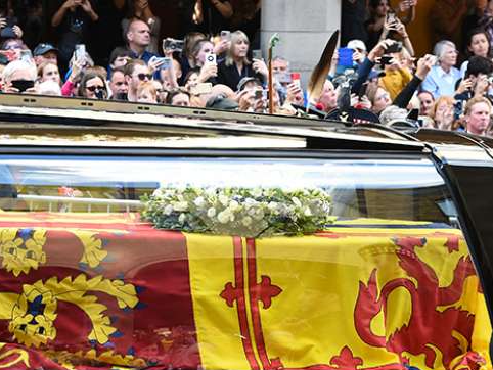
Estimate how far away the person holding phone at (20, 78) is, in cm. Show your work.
Edge pixels: (2, 76), (37, 76)
Physical span across the line of sight ≈ 24.9 cm
Span in the image = 37 − 2 = 35 px
Focal length ≈ 1170 px
Distance from the camera = focal length × physical span / span in the image = 1170 × 24.9 / 35 = 832.4 cm
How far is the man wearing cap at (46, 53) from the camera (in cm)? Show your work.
Edge pixels: (32, 54), (57, 54)
Physical span across the line of sight ≈ 22.0 cm
Span in the image = 57 − 32 = 25 px
Distance from the camera = focal length × physical span / span in the image = 1170 × 22.0 / 25 = 1029.6 cm
